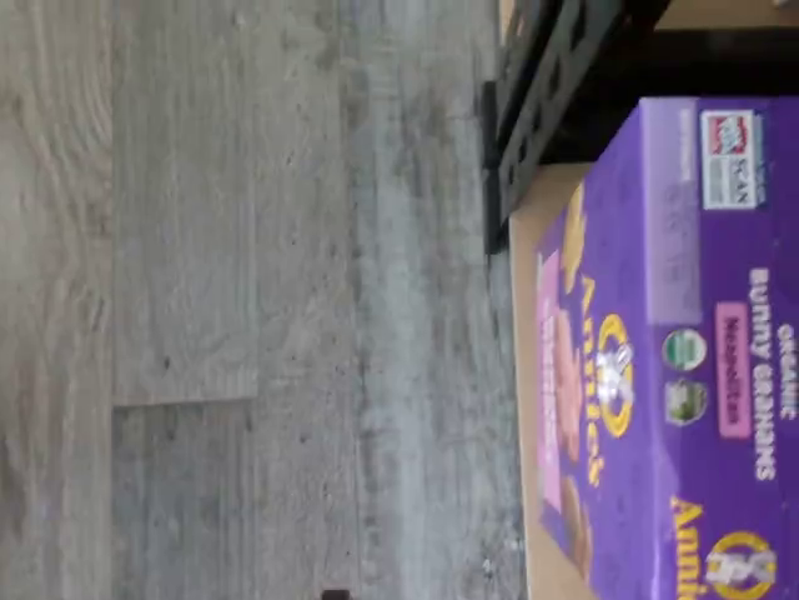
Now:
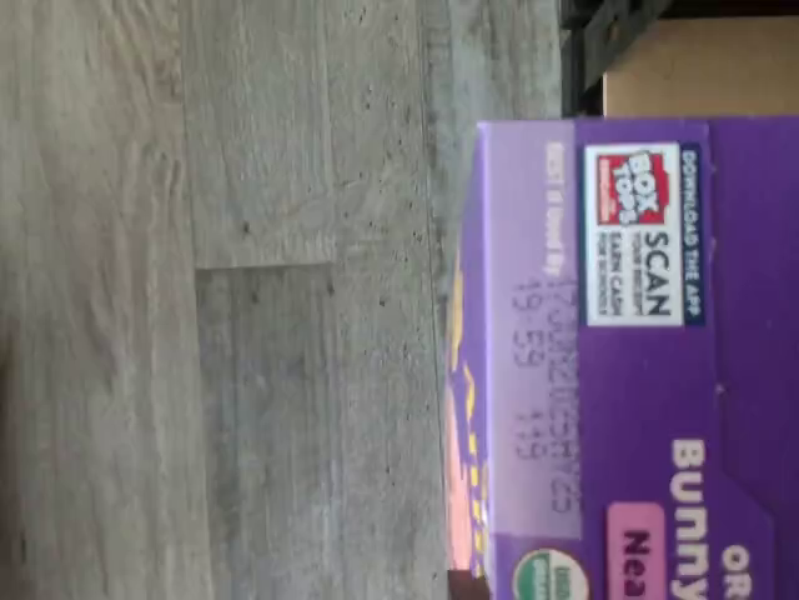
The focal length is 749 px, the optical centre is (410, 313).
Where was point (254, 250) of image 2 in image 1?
[174, 385]
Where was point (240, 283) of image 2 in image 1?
[157, 420]
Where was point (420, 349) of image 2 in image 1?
[341, 489]
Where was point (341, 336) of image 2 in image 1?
[259, 475]
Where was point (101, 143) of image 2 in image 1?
[30, 280]
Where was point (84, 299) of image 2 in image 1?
[0, 436]
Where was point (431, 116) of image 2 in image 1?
[355, 252]
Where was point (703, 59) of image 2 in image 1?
hidden
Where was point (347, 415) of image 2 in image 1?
[262, 561]
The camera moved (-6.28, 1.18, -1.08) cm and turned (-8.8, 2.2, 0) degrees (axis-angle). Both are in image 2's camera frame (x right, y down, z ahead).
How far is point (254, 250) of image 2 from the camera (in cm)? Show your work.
In image 1: (174, 385)
Lens distortion: small
With the camera's turn undone = (174, 385) rotated by (8.8, -2.2, 0) degrees = (143, 270)
Disparity in x = 143 - 254 = -111 px
Pixels from centre = 143 - 410 = -267 px
Depth = (focal length * move right - pixels from centre * move ahead) / disparity = (749 * (-6.28) - (-267) * (-1.08)) / (-111) = (-4703.72 - 288.36) / (-111) = -4992.08 / (-111) = 45.0 cm
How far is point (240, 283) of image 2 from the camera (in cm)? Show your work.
In image 1: (157, 420)
Lens distortion: small
With the camera's turn undone = (157, 420) rotated by (8.8, -2.2, 0) degrees = (127, 305)
Disparity in x = 127 - 240 = -113 px
Pixels from centre = 127 - 410 = -283 px
Depth = (focal length * move right - pixels from centre * move ahead) / disparity = (749 * (-6.28) - (-283) * (-1.08)) / (-113) = (-4703.72 - 305.64) / (-113) = -5009.36 / (-113) = 44.3 cm
